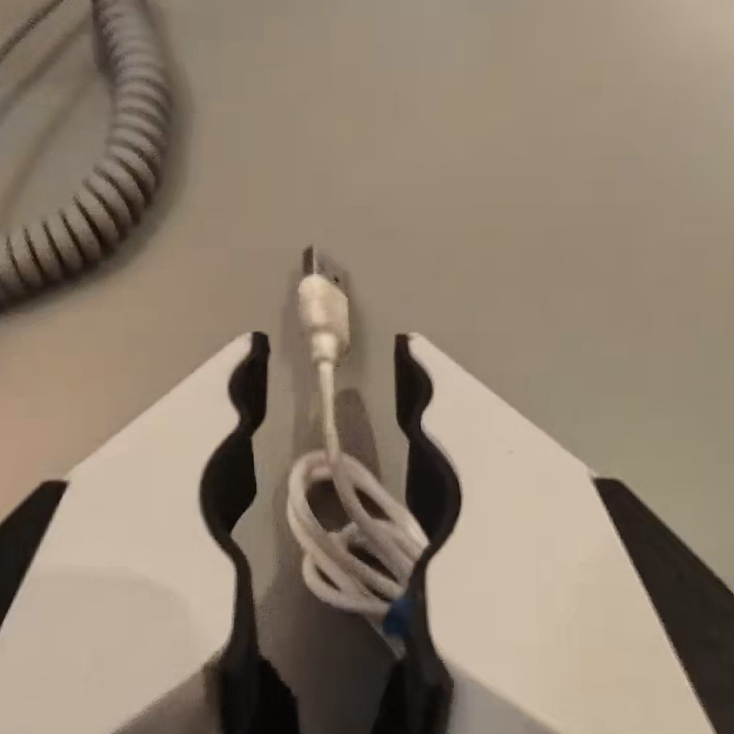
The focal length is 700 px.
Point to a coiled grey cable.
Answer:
(82,191)

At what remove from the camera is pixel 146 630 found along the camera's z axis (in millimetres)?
71

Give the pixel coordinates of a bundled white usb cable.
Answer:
[343,534]

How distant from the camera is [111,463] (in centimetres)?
9.5

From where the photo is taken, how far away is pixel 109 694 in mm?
64

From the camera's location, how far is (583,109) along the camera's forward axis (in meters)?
0.22

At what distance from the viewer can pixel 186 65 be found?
0.714ft

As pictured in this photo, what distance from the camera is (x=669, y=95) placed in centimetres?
22.0

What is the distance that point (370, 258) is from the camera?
196mm

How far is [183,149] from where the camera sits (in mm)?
207
